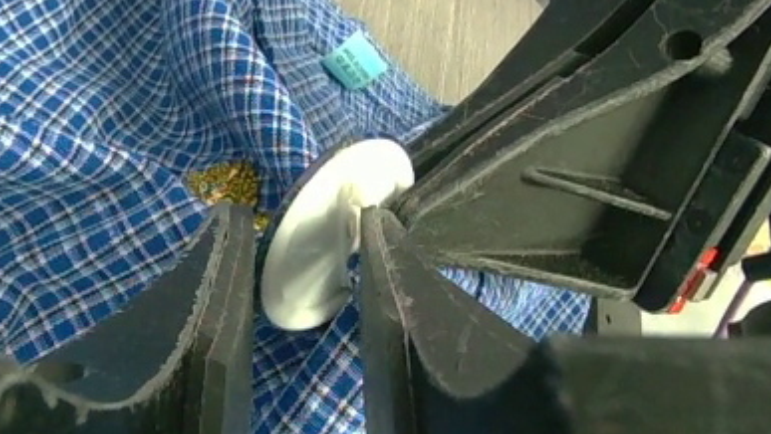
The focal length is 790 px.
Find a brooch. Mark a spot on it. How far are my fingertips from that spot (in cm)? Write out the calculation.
Where the fingertips would meet: pixel (305, 220), depth: about 14.9 cm
Brooch: pixel (331, 210), depth: about 14.8 cm
Ahead = object depth - fingertip depth = 14.8 - 14.9 = -0.1 cm
Right of the fingertips: about 0.5 cm
Down from the fingertips: about -0.2 cm
Straight-line distance = sqrt(ahead^2 + right^2 + down^2) = sqrt((-0.1)^2 + 0.5^2 + (-0.2)^2) = 0.5 cm
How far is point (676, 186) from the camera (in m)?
0.187
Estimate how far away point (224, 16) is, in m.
0.220
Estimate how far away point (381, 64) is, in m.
0.321
